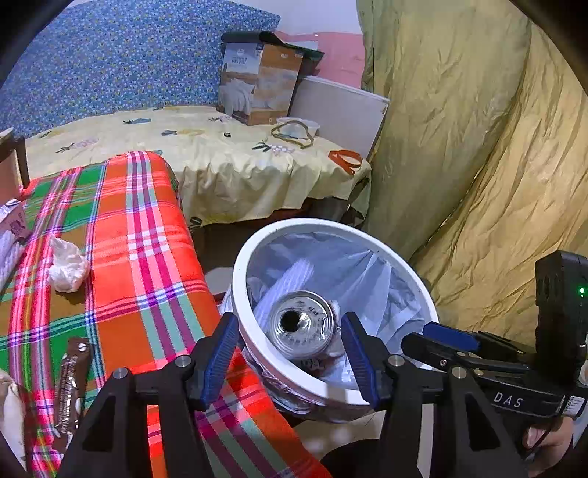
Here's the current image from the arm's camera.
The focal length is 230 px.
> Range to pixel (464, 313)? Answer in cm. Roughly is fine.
72 centimetres
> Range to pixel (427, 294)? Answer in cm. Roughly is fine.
25 centimetres
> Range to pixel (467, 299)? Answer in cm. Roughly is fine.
71 centimetres
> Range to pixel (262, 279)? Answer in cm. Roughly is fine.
28 centimetres
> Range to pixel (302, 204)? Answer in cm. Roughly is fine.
84 centimetres
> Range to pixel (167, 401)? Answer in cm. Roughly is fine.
5 centimetres
